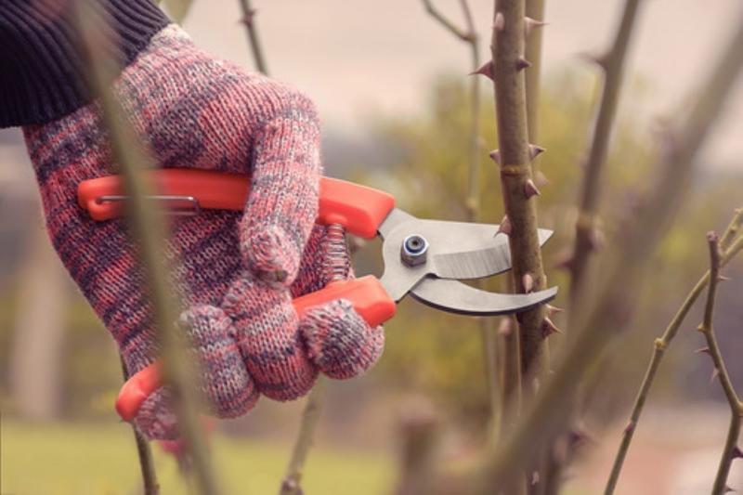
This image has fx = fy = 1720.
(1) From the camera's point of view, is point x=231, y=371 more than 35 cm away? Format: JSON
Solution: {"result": true}
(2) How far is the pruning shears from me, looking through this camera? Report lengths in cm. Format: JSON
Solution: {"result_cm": 70.8}
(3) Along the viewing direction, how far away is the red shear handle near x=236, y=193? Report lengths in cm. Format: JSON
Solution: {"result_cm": 70.0}
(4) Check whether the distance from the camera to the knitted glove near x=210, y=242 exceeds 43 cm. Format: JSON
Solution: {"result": true}
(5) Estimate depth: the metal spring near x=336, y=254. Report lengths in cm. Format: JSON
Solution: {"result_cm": 70.6}
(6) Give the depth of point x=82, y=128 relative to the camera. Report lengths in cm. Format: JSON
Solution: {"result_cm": 69.9}
